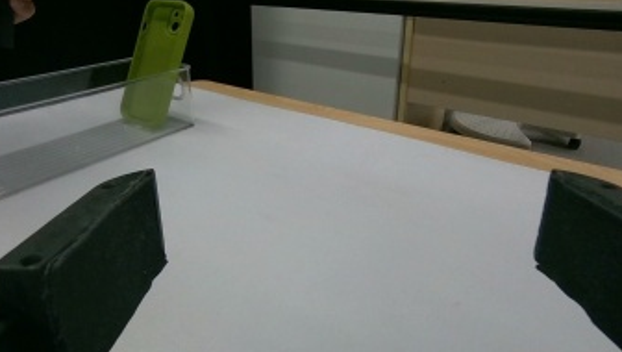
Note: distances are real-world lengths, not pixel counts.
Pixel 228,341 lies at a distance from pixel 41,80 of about 0.366 metres.
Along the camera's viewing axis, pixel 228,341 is 0.214 metres out.
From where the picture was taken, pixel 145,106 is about 0.432 metres away.
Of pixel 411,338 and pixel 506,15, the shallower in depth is pixel 411,338.
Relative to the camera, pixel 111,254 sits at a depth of 0.074 metres.
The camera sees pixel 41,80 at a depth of 0.417 metres.
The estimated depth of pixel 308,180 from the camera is 0.371 metres.
